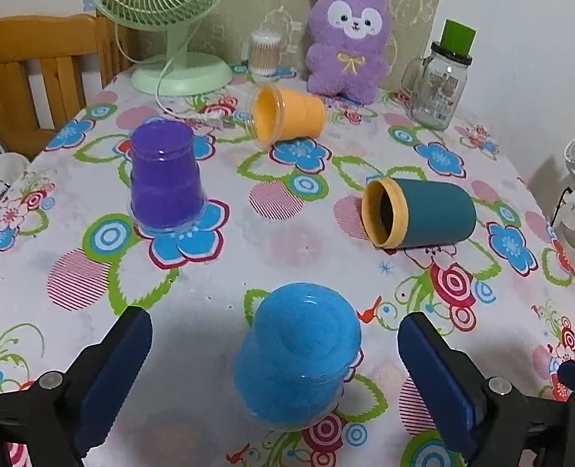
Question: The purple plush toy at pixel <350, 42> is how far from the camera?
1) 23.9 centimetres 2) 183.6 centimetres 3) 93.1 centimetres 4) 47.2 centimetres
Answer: 4)

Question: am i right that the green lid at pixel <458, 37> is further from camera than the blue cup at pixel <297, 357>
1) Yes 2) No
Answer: 1)

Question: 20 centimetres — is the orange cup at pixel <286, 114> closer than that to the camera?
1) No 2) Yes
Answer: 1)

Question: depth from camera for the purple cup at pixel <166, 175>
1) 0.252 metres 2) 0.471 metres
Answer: 1)

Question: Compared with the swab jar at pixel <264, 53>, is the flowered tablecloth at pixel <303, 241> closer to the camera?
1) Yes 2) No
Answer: 1)

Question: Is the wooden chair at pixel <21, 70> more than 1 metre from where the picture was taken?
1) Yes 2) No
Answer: 2)

